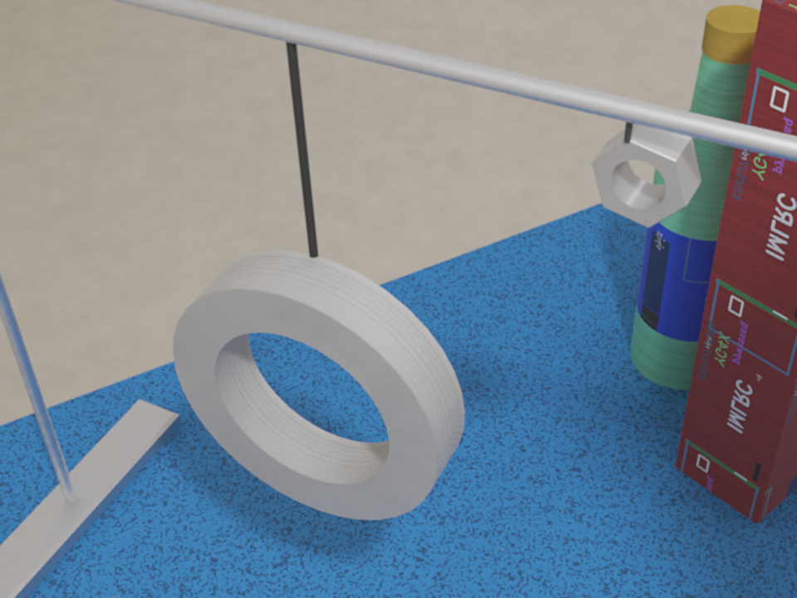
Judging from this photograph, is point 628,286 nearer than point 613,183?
No

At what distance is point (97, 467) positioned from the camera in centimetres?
65.0

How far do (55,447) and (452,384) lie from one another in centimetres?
27.8

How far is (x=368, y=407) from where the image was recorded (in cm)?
69.4

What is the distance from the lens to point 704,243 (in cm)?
62.2

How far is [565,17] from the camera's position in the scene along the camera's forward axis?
2.886 meters

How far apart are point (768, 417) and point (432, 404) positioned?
24.2 cm

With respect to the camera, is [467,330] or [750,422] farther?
[467,330]

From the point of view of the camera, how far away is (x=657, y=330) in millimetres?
675

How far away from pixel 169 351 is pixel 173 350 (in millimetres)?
1591

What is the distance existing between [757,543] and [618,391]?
12.8cm

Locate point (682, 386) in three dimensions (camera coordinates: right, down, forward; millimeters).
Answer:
(173, 53, 694)

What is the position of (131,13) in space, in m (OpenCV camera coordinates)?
(-0.697, -0.745, 2.987)

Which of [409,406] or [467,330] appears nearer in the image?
[409,406]

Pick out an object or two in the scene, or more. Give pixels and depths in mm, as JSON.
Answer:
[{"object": "nut", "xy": [638, 192], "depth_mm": 337}]

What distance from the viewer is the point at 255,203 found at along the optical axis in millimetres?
2329

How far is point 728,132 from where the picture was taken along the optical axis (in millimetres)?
300

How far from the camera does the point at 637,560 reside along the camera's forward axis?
0.603 metres
